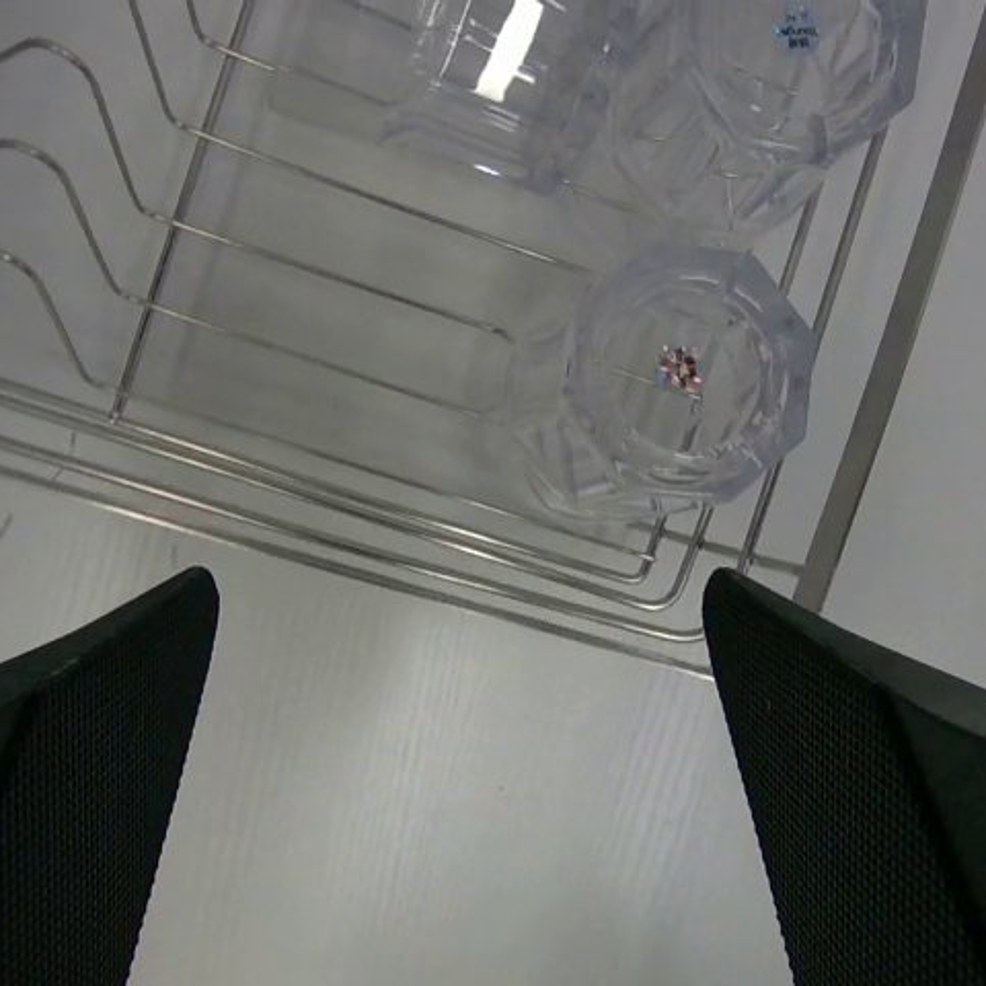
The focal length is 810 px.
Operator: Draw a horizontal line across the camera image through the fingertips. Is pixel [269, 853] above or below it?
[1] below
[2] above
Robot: 1
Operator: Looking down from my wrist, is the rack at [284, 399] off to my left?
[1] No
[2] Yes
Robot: 2
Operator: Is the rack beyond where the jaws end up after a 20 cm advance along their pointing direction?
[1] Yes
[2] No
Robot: 2
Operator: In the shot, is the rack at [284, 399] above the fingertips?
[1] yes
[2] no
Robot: 1
